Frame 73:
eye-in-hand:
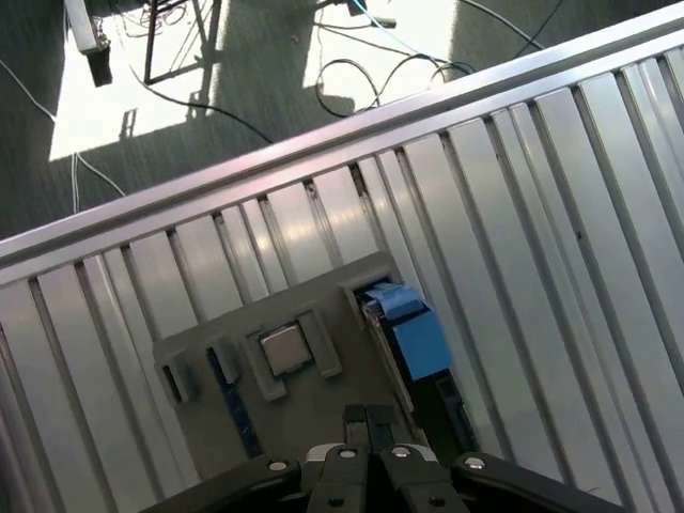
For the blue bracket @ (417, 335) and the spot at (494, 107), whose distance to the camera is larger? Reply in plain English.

I'd go with the spot at (494, 107).

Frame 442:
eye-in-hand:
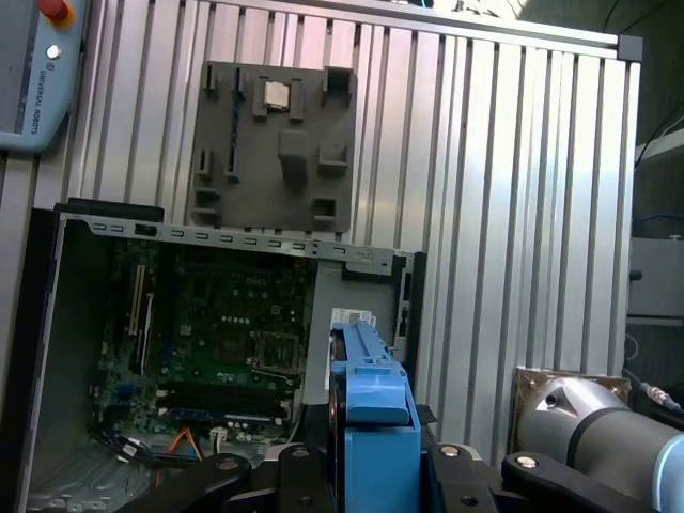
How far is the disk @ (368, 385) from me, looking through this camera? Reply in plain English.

Around 12.9 cm.

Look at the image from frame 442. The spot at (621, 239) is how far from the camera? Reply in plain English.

That's 60.0 cm.

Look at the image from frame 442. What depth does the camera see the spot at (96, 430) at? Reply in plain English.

Its depth is about 48.4 cm.

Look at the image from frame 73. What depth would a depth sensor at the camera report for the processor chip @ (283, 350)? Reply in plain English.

Approximately 32.7 cm.

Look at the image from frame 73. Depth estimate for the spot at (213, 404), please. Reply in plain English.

Somewhere near 33.4 cm.

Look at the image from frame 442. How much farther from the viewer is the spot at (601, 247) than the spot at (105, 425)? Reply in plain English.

Roughly 10.0 cm.

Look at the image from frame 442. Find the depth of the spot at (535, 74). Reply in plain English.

60.4 cm.

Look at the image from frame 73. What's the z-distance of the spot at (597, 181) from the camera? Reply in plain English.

Maybe 35.5 cm.

